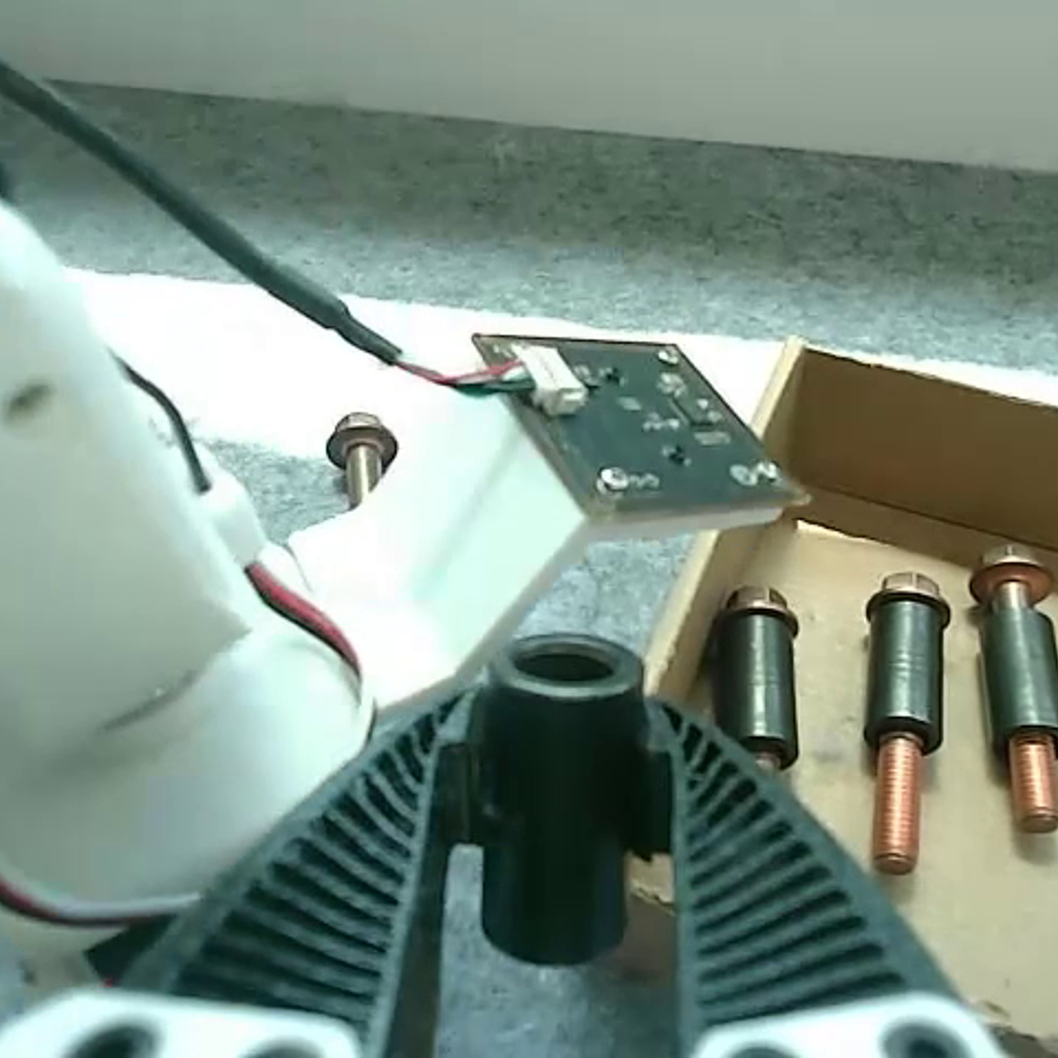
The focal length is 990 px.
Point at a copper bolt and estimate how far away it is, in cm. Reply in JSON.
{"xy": [900, 750], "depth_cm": 22.4}
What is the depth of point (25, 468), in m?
0.08
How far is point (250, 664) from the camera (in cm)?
12.4
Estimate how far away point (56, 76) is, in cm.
46.2
